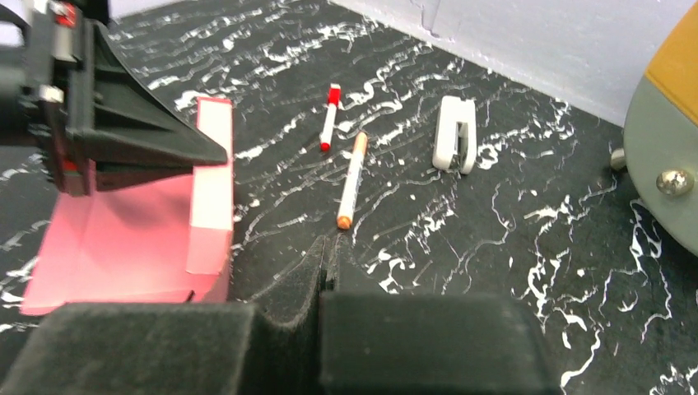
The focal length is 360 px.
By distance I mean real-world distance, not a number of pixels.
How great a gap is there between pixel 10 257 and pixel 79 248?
0.054 metres

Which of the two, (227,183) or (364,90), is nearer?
(227,183)

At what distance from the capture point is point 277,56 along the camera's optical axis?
498mm

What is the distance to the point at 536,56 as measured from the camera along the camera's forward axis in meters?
0.486

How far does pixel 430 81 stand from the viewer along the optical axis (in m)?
0.483

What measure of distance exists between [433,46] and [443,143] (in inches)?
10.62

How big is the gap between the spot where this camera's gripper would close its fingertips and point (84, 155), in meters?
0.152

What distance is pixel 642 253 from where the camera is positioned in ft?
1.036

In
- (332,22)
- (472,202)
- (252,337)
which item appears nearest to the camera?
(252,337)

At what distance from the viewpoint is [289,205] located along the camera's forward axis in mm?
324

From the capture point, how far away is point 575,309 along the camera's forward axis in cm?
27.6

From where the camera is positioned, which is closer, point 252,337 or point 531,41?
point 252,337

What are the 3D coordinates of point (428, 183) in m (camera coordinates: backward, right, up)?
(-0.356, 0.078, 0.018)

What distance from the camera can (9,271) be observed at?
26.5 cm

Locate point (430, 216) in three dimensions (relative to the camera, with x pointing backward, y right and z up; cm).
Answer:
(-32.8, 7.5, -1.4)

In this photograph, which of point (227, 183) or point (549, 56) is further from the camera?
point (549, 56)

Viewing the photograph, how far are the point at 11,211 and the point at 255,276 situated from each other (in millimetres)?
221

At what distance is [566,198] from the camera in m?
0.354

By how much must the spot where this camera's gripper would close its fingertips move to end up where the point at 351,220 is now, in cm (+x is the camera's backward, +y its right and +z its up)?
(-16.2, 1.0, 0.0)

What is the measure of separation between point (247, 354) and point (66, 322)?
0.017 metres

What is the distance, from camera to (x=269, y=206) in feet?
1.059

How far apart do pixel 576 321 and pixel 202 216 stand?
0.915 feet

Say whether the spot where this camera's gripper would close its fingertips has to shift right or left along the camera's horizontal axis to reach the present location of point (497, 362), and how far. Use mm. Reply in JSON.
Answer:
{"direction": "right", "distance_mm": 20}

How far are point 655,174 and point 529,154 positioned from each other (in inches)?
4.40

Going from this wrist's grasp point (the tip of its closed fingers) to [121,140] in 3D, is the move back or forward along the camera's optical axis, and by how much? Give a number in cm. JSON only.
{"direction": "forward", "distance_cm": 4.9}

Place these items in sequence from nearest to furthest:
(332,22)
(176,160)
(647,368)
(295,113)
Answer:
(176,160) → (647,368) → (295,113) → (332,22)

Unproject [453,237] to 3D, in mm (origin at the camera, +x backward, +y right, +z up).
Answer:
(-314, 92, -32)
